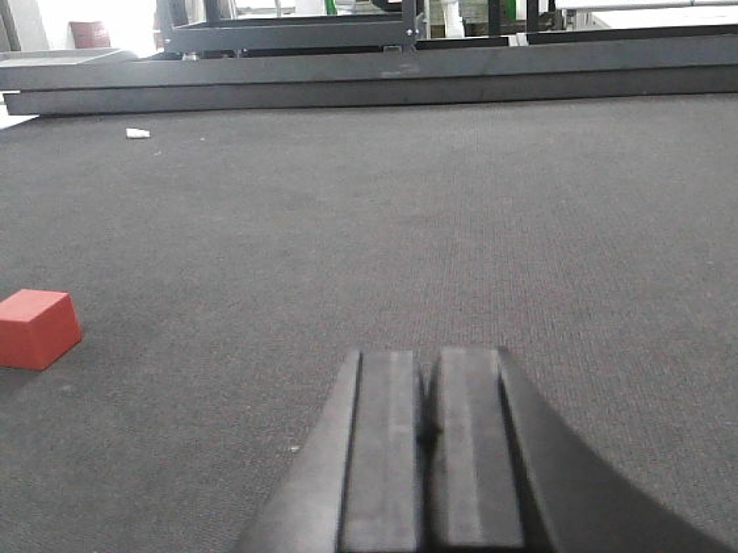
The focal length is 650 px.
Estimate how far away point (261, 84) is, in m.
1.011
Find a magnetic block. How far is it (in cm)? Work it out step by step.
Position in the image: (37, 326)
Endpoints: (40, 290), (40, 369)
Span in pixels = 369 - 290 = 79 px
Real span: about 4.9 cm
Distance from the camera = focal length * real span / span in pixels = 650 * 4.9 / 79 = 40.3 cm
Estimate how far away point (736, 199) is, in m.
0.567
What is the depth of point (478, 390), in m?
0.099
